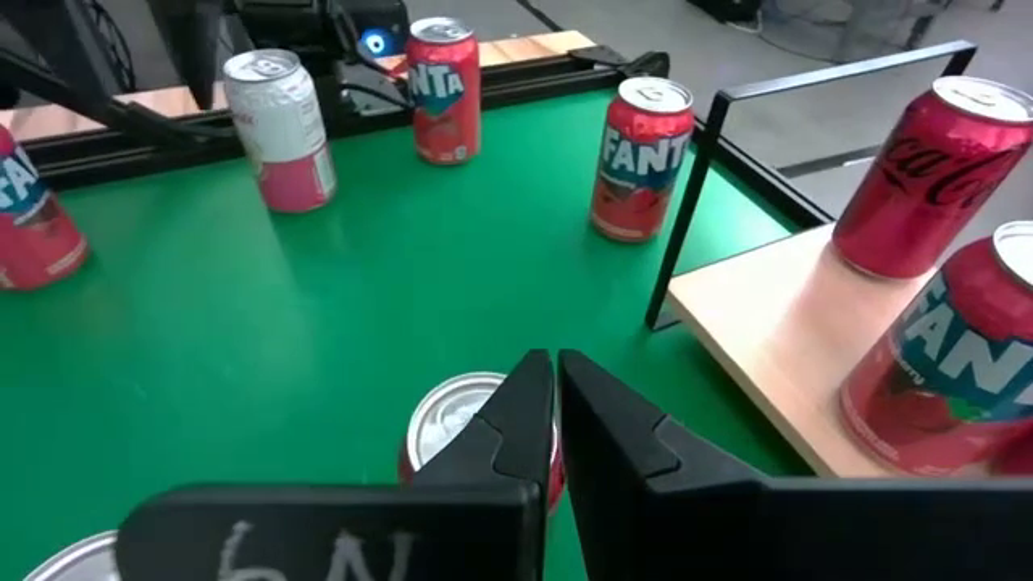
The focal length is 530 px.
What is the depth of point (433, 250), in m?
0.433
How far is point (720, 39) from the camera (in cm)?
286.1
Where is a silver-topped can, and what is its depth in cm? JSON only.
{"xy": [449, 404], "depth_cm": 19.9}
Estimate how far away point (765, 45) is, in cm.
282.5
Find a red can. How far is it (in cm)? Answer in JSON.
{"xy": [959, 139], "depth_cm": 29.0}
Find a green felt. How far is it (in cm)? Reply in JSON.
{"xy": [231, 357], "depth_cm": 35.2}
